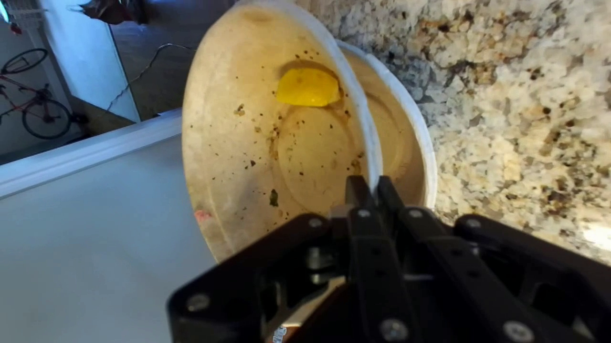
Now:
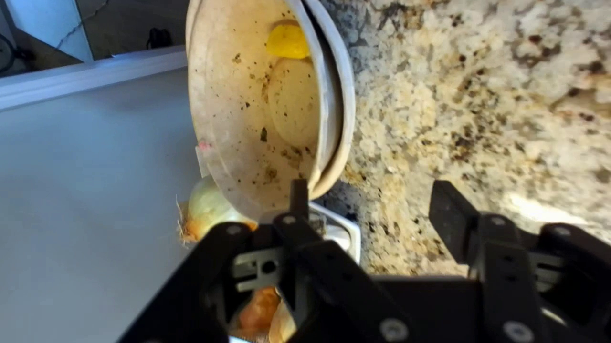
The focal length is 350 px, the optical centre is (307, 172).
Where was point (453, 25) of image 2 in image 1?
[532, 78]
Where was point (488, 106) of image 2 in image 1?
[584, 158]
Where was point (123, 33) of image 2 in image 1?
[165, 91]
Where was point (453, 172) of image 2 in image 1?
[548, 227]
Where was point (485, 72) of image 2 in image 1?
[576, 124]
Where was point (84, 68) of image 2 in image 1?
[131, 130]
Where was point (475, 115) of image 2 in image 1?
[568, 168]
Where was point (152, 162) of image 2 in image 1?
hidden
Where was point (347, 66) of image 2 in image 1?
[424, 133]
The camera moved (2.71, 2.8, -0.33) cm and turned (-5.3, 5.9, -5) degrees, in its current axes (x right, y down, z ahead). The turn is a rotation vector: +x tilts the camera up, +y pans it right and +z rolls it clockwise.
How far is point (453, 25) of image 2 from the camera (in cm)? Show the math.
Match in image 1: (532, 78)
Lens distortion: small
Corrected for the turn = (532, 78) rotated by (5.3, -5.9, 5) degrees = (497, 67)
Shift in x = 497 − 453 = 44 px
Pixels from centre = 497 − 307 = 190 px
Depth = (focal length × move right − pixels from centre × move ahead) / shift = (350 × 2.71 − 190 × (-0.33)) / 44 = (948.5 − (-62.7)) / 44 = 1011.2 / 44 = 23.0 cm
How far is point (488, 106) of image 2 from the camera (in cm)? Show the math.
Match in image 1: (584, 158)
Lens distortion: small
Corrected for the turn = (584, 158) rotated by (5.3, -5.9, 5) degrees = (532, 149)
Shift in x = 532 − 488 = 44 px
Pixels from centre = 532 − 307 = 225 px
Depth = (focal length × move right − pixels from centre × move ahead) / shift = (350 × 2.71 − 225 × (-0.33)) / 44 = (948.5 − (-74.25)) / 44 = 1022.75 / 44 = 23.2 cm
